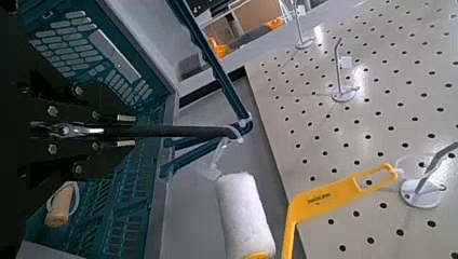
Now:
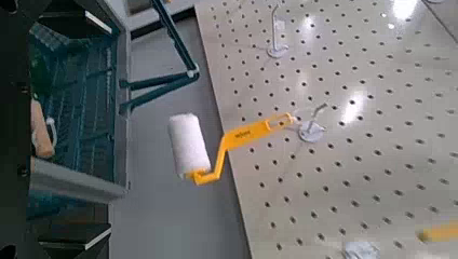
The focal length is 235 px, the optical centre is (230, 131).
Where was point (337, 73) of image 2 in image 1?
[438, 109]
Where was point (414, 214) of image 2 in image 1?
out of view
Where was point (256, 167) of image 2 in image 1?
[341, 248]
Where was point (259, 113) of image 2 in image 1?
[333, 170]
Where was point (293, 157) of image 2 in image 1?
[401, 232]
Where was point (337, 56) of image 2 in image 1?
[431, 89]
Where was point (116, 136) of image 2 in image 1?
[153, 204]
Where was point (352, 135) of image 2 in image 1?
out of view
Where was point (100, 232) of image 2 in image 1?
on the gripper
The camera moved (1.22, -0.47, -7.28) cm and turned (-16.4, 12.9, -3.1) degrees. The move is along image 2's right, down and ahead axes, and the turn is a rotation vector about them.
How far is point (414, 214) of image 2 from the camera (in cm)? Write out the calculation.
In image 1: out of view, so can't triangulate
Depth by eye ≈ 29.7 cm
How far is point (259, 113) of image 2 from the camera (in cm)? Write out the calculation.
In image 1: (333, 170)
Lens distortion: small
Without the rotation = (333, 170) rotated by (16.4, -12.9, 3.1) degrees = (274, 105)
Shift in x = 274 - 259 = 15 px
Pixels from centre = 274 - 230 = 44 px
Depth = (focal length * move right - pixels from centre * move ahead) / shift = (235 * 1.22 - 44 * (-7.28)) / 15 = (286.7 - (-320.32)) / 15 = 607.02 / 15 = 40.5 cm
